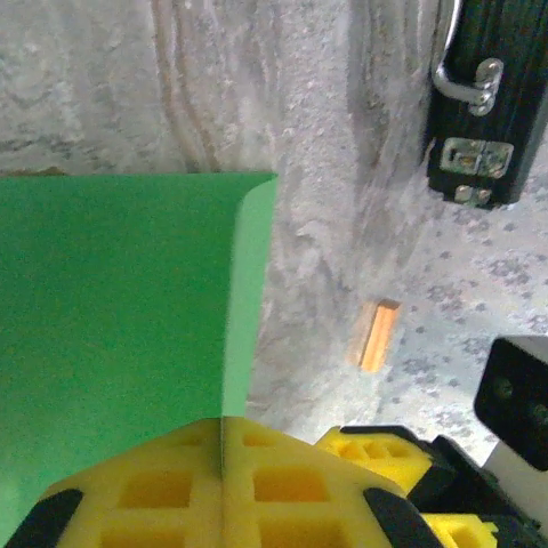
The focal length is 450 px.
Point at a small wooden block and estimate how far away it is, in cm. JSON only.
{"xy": [386, 313], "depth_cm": 37.5}
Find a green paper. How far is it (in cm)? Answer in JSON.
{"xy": [128, 276], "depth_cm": 7.7}
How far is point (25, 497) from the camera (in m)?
0.091
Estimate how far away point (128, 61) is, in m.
0.084
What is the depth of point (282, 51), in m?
0.128
